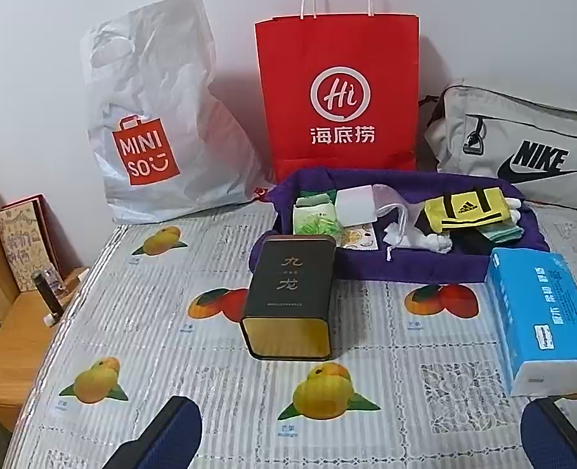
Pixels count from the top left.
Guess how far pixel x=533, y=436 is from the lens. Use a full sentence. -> Pixel x=533, y=436 has a depth from the camera of 3.2 in.
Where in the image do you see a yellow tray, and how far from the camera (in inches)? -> I don't see any yellow tray in this image.
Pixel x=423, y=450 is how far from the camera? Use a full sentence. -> Pixel x=423, y=450 appears at a camera distance of 10.4 in.
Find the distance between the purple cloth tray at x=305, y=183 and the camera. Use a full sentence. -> From the lens, the purple cloth tray at x=305, y=183 is about 23.5 in away.
